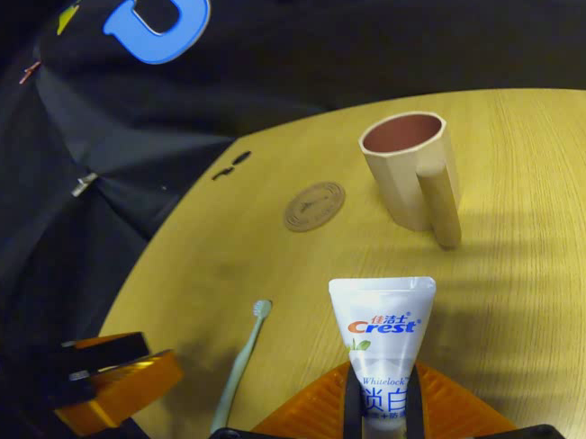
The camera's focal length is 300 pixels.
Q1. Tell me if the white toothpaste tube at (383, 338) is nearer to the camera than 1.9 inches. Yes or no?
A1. No

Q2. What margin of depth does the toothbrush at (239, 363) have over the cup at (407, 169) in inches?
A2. 1.9

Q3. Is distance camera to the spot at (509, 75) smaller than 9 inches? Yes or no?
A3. No

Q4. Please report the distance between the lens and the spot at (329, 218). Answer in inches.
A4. 13.6

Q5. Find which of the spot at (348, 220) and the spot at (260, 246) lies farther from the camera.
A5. spot at (260, 246)

